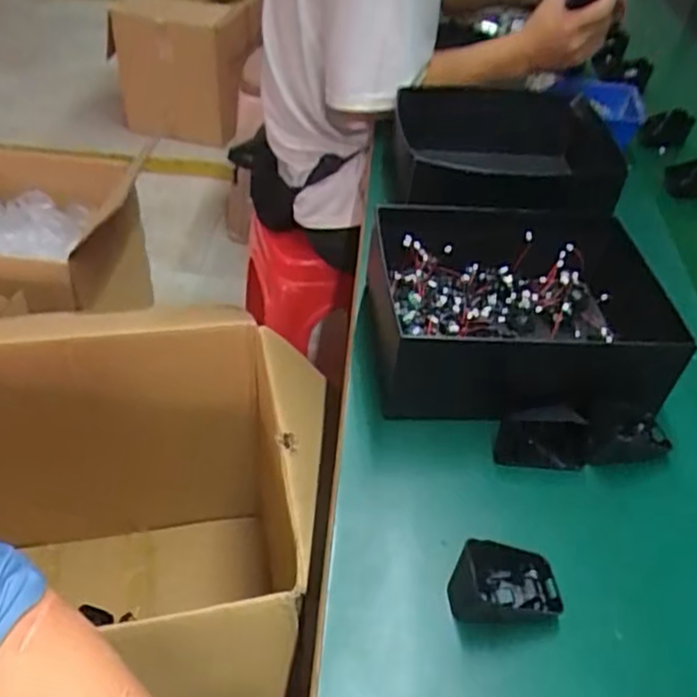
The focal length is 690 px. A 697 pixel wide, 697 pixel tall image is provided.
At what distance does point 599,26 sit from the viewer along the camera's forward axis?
0.780 m

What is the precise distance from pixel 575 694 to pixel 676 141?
0.729 meters

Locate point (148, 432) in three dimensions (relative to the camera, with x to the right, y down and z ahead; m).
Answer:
(-0.255, 0.107, 0.883)

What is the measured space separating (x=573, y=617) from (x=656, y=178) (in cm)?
59.7

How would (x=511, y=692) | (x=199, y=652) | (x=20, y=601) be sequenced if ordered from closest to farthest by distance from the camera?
(x=20, y=601) → (x=511, y=692) → (x=199, y=652)

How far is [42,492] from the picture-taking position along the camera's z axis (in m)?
0.919

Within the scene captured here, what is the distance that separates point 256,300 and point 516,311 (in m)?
0.680

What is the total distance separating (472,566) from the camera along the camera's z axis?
43.3 cm

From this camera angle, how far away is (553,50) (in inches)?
33.19

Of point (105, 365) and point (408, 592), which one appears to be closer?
point (408, 592)

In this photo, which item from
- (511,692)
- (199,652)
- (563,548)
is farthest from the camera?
(199,652)

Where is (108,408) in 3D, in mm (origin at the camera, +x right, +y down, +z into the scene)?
(-293, 74, 844)

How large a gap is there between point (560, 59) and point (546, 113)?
11.2 cm

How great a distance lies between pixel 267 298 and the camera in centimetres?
119.2

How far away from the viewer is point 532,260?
63.4 cm

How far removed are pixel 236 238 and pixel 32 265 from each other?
0.610m

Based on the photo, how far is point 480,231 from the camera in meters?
0.611

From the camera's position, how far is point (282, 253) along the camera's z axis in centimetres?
107.7

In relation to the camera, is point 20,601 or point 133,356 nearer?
point 20,601

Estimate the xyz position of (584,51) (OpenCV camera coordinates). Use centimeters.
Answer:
(27.8, -35.0, 81.2)

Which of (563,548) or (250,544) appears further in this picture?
(250,544)

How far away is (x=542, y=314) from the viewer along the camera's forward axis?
0.631 metres

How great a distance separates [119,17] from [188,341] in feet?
3.825
